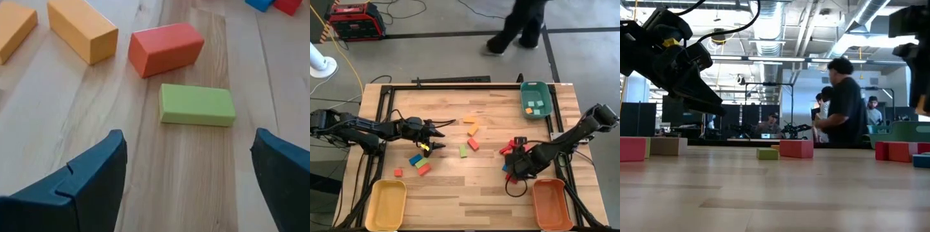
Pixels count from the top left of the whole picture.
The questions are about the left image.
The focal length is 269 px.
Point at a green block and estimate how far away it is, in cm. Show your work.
Position in the image: (196, 105)
Edges: (159, 102), (234, 107)
Size in pixels = sqrt((234 - 159)^2 + (107 - 102)^2) = 75 px
Actual size ≈ 6.2 cm
Distance = focal length * actual size / size in pixels = 269 * 6.2 / 75 = 22.2 cm
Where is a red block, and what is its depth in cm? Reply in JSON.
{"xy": [166, 49], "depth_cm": 22.5}
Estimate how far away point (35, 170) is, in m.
0.169
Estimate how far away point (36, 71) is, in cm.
21.6
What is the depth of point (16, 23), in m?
0.223
